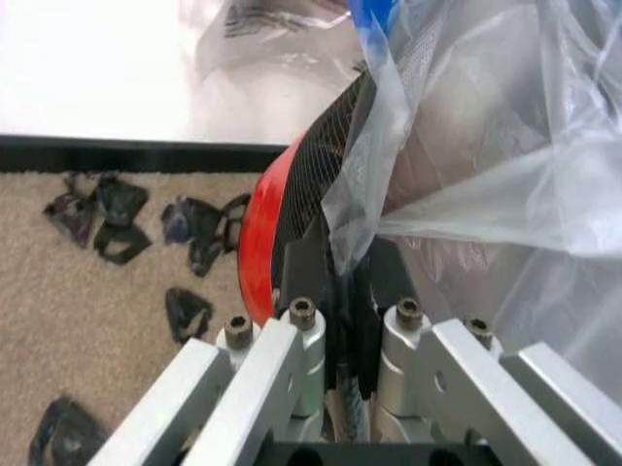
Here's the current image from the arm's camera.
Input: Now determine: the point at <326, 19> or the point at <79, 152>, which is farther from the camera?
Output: The point at <79, 152>
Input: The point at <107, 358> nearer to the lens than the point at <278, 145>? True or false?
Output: True
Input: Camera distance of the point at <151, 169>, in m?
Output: Approx. 0.501m
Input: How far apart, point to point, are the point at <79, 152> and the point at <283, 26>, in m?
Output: Approx. 0.317m
